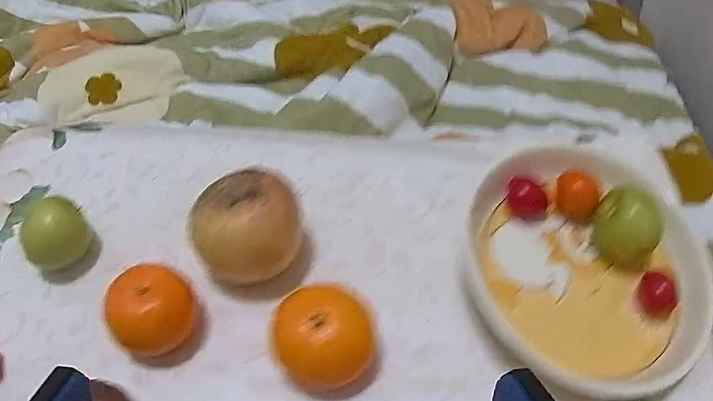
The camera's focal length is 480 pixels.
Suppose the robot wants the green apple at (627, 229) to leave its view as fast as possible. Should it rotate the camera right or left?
left
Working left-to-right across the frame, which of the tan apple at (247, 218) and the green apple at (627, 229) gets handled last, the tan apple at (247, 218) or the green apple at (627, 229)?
the green apple
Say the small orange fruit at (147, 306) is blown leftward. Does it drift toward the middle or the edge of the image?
the edge
